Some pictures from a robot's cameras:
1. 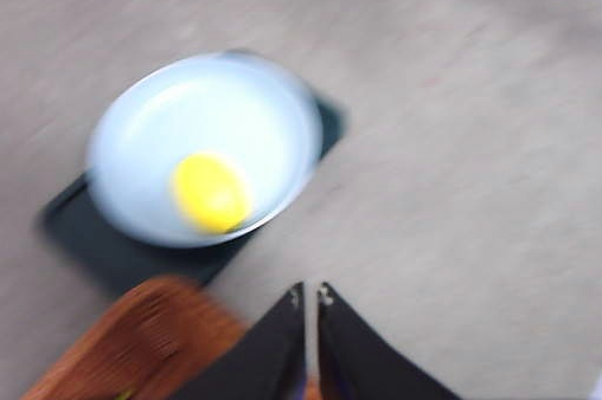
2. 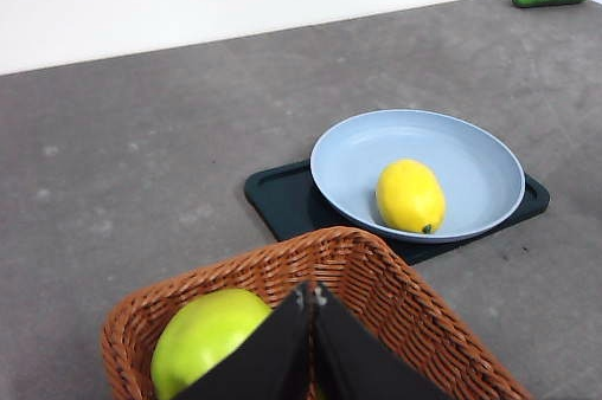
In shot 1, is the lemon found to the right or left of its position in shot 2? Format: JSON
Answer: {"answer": "left"}
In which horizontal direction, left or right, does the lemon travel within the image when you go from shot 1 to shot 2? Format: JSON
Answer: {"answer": "right"}
